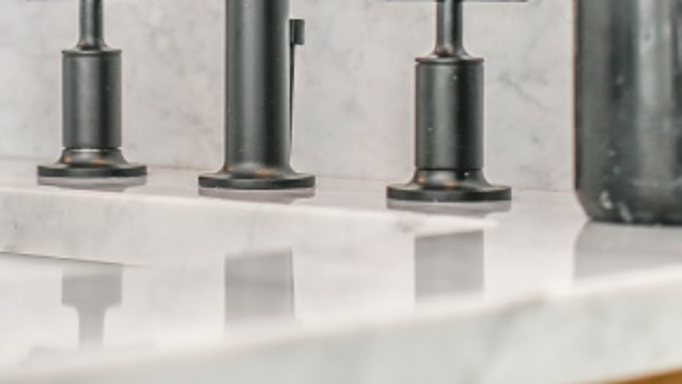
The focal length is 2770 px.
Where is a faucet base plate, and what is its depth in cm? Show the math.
Pixel: (256, 180)
Opposite edges: (199, 180), (314, 180)
Span in the image = 314 - 199 = 115 px
True span ~ 5.1 cm
Distance from the camera = focal length * true span / span in the image = 2770 * 5.1 / 115 = 122.8 cm
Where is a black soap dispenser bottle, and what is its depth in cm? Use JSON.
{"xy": [674, 16], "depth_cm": 106.4}
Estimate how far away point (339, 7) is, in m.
1.297
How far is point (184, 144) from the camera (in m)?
1.355
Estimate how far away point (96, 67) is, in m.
1.282
